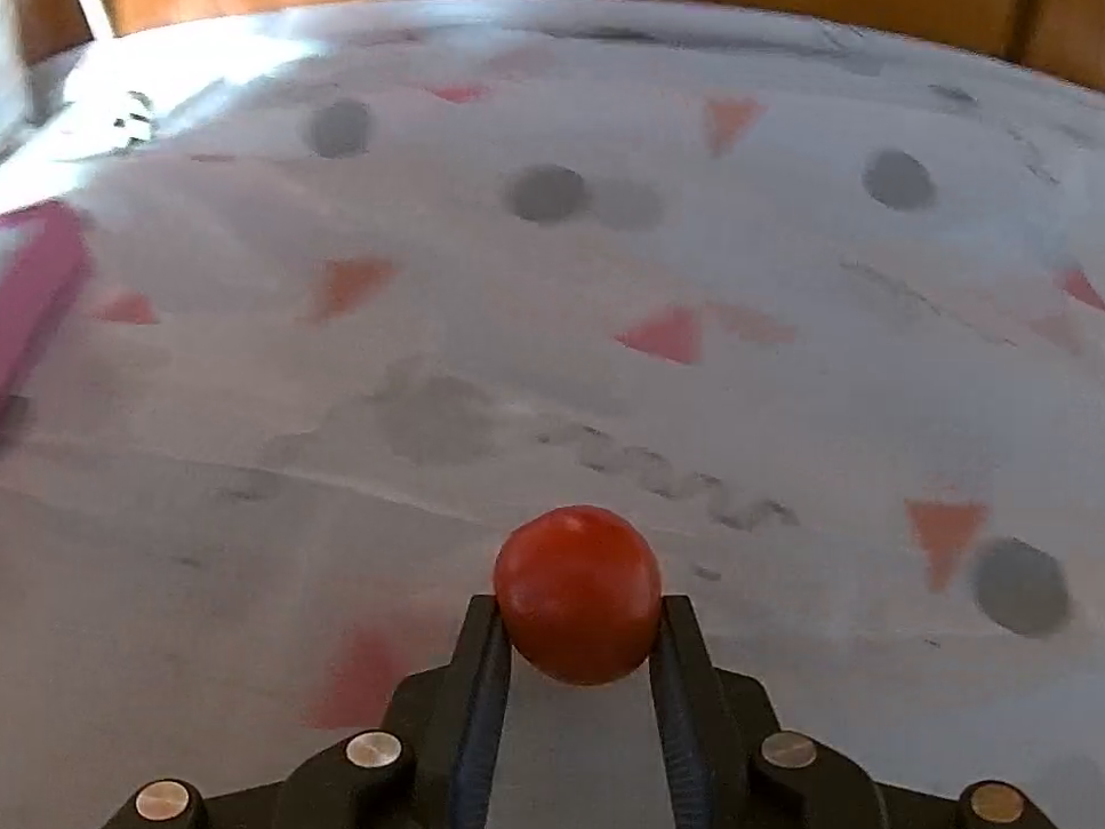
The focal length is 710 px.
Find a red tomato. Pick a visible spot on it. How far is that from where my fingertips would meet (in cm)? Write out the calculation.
Where the fingertips would meet: at (584, 620), depth ≈ 12.9 cm
Red tomato: at (577, 581), depth ≈ 11.0 cm
Forward = object depth - fingertip depth = 11.0 - 12.9 = -1.9 cm
Right of the fingertips ≈ -0.1 cm
Down from the fingertips ≈ -1.2 cm
Total distance = sqrt(forward^2 + right^2 + down^2) = sqrt((-1.9)^2 + (-0.1)^2 + (-1.2)^2) = 2.2 cm
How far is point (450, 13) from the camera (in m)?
0.360
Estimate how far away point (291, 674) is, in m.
0.131
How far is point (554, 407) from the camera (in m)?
0.185
